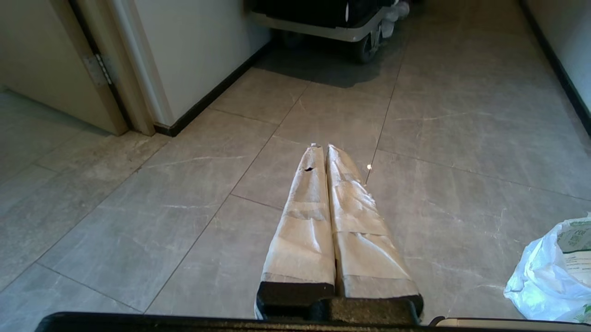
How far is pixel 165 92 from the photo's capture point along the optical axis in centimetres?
112.2

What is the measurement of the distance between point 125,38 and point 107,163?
0.452 metres

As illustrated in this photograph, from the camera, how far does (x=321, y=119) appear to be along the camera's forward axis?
4.330 feet

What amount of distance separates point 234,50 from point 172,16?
46.2cm

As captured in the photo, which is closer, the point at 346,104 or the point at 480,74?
the point at 346,104

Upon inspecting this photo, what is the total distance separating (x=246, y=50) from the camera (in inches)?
62.57

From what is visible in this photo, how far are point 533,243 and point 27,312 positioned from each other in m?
1.245

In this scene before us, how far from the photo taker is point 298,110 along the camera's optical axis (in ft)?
4.486

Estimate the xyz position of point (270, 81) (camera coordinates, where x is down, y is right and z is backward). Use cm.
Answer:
(-46.4, -12.4, -155.9)

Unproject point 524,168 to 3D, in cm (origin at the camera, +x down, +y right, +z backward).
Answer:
(-0.9, 85.9, -110.5)

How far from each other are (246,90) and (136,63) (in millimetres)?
561

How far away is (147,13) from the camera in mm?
957

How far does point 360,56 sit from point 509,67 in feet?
2.893

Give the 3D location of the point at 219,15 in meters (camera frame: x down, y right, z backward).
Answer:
(-0.674, -0.326, -1.295)

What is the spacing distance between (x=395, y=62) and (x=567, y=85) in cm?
87.0

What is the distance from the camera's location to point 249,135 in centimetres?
123.5

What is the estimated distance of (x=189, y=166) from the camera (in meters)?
1.096

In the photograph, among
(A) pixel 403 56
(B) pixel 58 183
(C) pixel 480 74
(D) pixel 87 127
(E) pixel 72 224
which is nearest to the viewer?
(E) pixel 72 224

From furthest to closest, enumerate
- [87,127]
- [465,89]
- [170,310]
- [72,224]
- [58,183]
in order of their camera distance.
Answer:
[465,89] > [87,127] > [58,183] > [72,224] > [170,310]

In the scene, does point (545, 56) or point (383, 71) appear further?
point (545, 56)

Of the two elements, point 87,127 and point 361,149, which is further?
point 87,127

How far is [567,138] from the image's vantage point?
1238 mm

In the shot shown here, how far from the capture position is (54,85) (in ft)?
3.927
